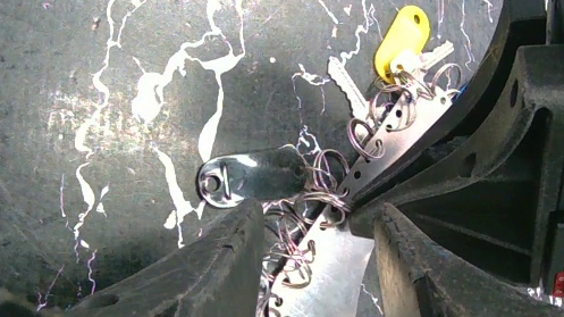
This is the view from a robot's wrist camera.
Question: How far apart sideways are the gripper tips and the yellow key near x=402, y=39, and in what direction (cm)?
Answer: I need to move sideways to line up with the yellow key near x=402, y=39, and the move is 4.3 cm to the right.

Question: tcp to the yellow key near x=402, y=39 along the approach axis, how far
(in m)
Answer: Depth-wise, along the approach, the yellow key near x=402, y=39 lies in front of the fingers by 0.131 m.

